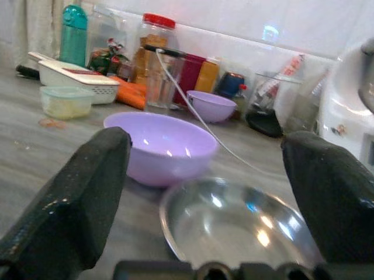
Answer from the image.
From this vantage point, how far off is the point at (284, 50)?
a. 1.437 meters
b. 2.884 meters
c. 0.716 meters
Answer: c
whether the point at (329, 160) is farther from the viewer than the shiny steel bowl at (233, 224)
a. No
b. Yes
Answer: a
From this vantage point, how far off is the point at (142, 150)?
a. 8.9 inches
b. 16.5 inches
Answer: a
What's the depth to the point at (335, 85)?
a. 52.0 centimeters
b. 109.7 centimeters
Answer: a
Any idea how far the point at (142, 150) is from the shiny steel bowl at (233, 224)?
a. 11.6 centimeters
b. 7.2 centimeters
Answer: a
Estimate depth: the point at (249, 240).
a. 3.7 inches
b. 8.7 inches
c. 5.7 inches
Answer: b
